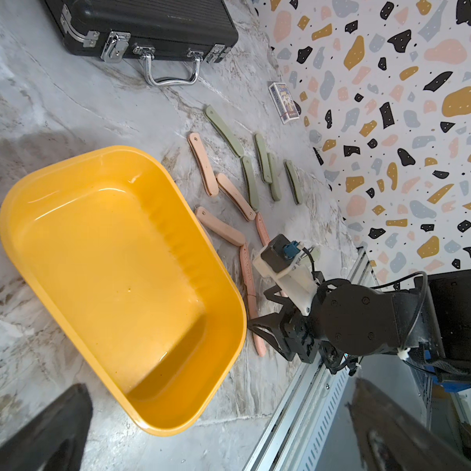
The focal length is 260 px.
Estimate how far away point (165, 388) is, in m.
0.287
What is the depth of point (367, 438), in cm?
8.3
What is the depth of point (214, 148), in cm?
44.7
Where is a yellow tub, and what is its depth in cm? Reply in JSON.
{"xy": [106, 242], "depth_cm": 28.6}
